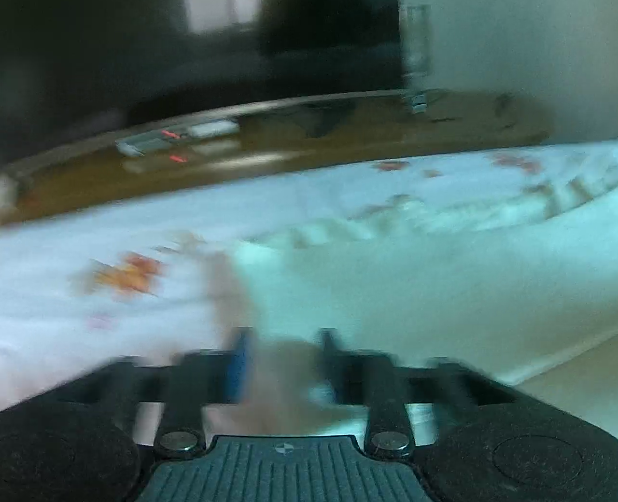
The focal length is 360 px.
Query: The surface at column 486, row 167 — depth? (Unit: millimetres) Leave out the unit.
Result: 309
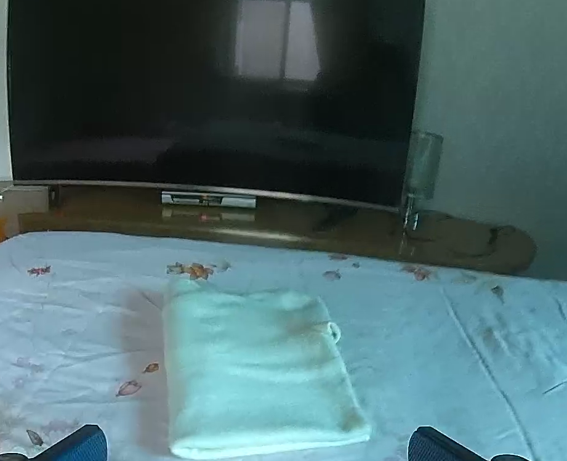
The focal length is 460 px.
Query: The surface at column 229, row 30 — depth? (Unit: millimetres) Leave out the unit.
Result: 1124
